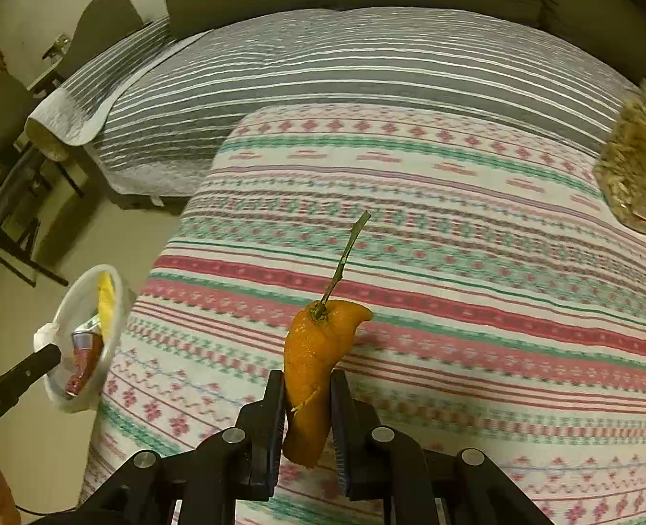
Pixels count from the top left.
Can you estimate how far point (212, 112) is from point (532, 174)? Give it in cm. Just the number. 43.8
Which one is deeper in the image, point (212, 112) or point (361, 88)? point (212, 112)
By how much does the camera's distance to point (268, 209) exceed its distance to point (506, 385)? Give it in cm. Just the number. 10.5
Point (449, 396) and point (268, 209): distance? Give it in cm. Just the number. 20.0
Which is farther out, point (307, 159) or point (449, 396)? point (307, 159)
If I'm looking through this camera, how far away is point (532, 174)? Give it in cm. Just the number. 22.3
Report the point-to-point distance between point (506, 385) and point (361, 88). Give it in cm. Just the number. 34.2
